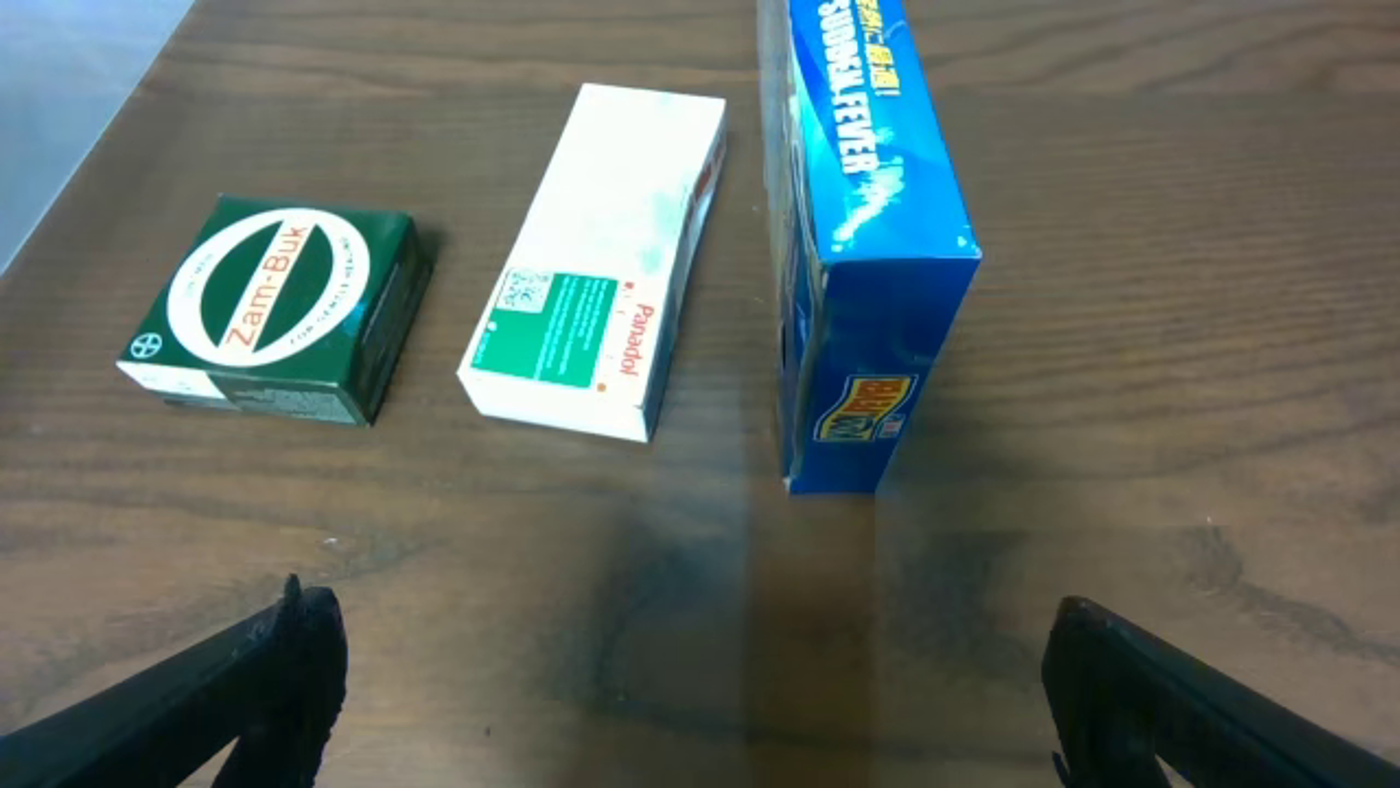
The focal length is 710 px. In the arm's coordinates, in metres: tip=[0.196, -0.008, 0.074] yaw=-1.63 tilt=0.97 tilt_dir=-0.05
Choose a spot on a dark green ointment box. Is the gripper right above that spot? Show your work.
Dark green ointment box: at (270, 335)
Where the gripper would land: (696, 723)
Gap right in the picture ≈ -0.117 m
Gap up in the picture ≈ 0.092 m
Picture right, in the arm's axes = (cos(yaw), sin(yaw)) = (cos(-1.63), sin(-1.63)) = (-0.059, -0.998)
Picture up, in the arm's axes = (-sin(yaw), cos(yaw)) = (0.998, -0.059)
Move = gap right × picture right + gap up × picture up = -0.117 × (-0.059, -0.998) + 0.092 × (0.998, -0.059) = (0.099, 0.111) m
Goal = tip + move = (0.196, -0.008) + (0.099, 0.111) = (0.295, 0.103) m
Length of the move = √(0.099² + 0.111²) = 0.149 m
Lined up (within 0.02 m)? 0.149 ≥ 0.02, so no
